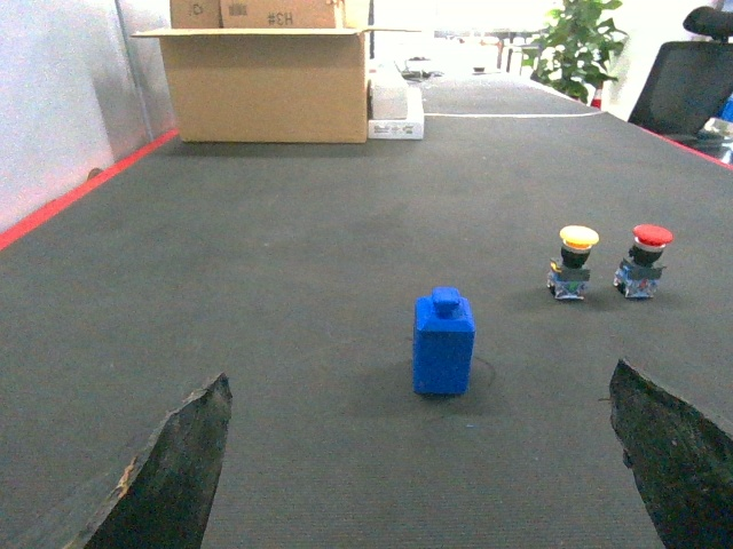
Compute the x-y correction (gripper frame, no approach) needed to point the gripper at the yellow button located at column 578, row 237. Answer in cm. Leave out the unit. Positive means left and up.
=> [-20.5, -13.4]
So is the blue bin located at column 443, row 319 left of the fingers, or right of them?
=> right
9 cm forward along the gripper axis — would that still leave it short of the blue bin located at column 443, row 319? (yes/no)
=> Yes.
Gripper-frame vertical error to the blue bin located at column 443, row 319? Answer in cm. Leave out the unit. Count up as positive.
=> -14.0
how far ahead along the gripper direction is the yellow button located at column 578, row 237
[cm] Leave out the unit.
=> 36.6
